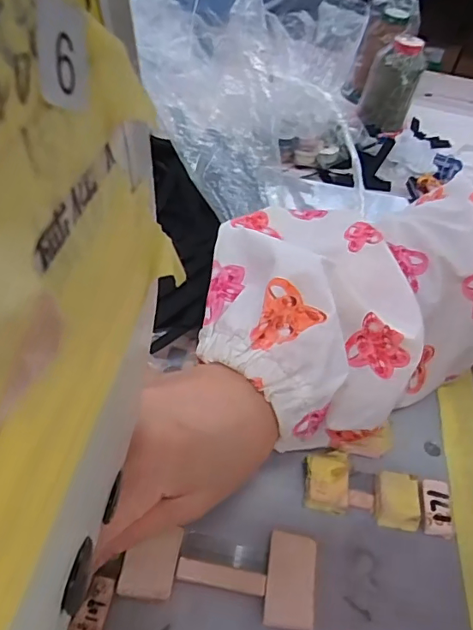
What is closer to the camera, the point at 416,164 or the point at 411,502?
the point at 411,502

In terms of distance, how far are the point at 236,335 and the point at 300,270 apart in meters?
0.042

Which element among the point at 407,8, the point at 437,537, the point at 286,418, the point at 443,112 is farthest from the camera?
the point at 443,112

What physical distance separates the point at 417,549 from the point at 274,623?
3.12 inches

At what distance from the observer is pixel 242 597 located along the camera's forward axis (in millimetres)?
214

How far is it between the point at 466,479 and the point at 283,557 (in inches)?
4.33

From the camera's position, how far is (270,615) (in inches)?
8.16

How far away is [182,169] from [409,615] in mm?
292

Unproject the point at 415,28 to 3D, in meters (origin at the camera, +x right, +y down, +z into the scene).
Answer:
(0.196, -0.314, 0.544)

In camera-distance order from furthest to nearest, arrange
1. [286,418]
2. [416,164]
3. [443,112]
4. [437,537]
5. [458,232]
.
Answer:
[443,112] > [416,164] > [458,232] > [437,537] > [286,418]

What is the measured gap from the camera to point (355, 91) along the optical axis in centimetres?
58.3

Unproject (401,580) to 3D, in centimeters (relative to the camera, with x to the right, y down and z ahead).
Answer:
(7.6, 12.2, 22.8)

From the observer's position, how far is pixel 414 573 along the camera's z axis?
0.230m

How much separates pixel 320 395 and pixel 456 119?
1.769 ft

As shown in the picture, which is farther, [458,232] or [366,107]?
[366,107]

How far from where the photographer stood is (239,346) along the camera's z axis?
0.221 meters

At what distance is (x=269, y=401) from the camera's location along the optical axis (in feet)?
0.699

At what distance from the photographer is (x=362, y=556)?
0.767 feet

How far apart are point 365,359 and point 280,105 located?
12.05 inches

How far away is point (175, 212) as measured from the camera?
1.149 feet

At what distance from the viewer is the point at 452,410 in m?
0.294

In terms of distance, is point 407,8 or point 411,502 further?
point 407,8

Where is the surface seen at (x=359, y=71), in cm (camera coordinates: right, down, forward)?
(14.3, -28.3, 57.5)
